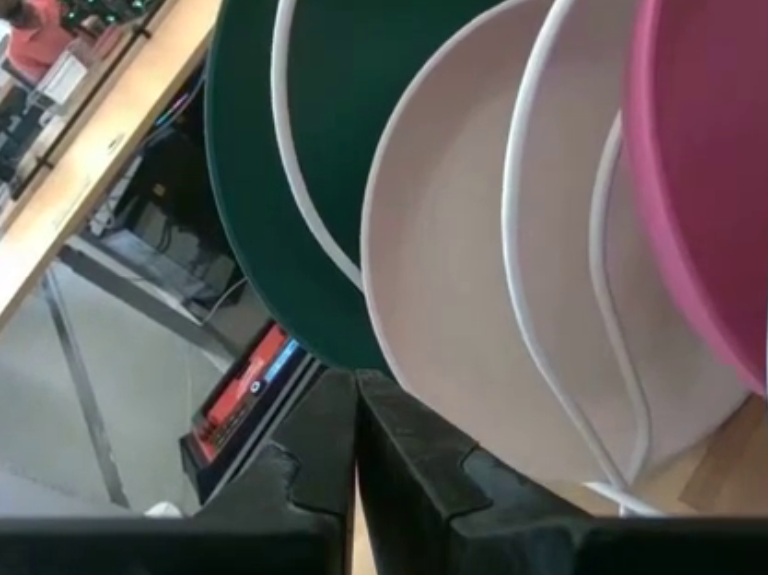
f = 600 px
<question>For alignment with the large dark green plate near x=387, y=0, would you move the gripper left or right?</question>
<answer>right</answer>
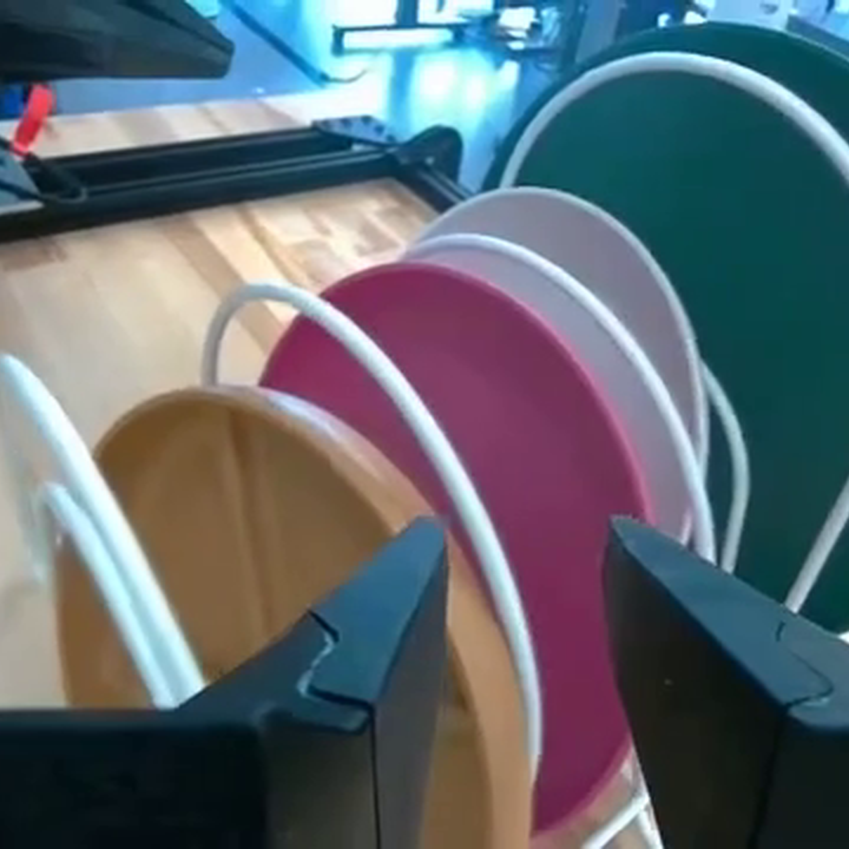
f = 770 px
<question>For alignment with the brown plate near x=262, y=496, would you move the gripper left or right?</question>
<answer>left</answer>
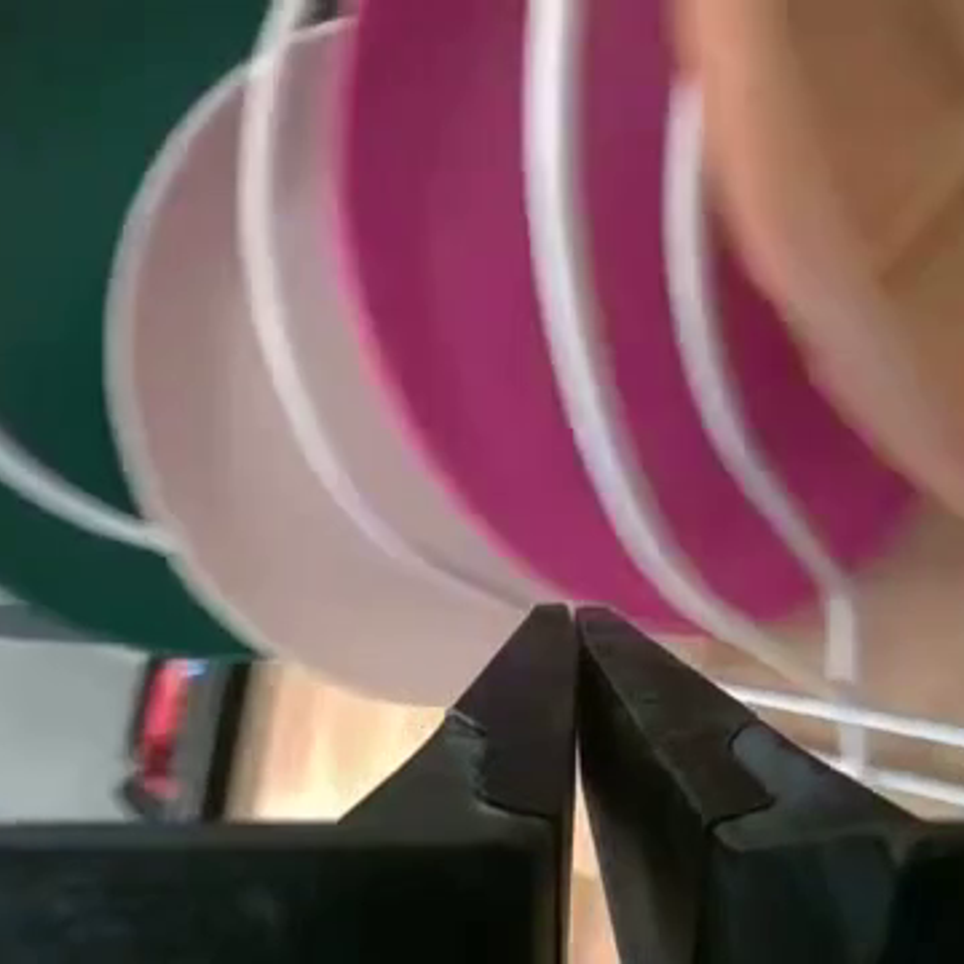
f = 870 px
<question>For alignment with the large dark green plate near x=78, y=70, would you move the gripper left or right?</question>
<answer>left</answer>
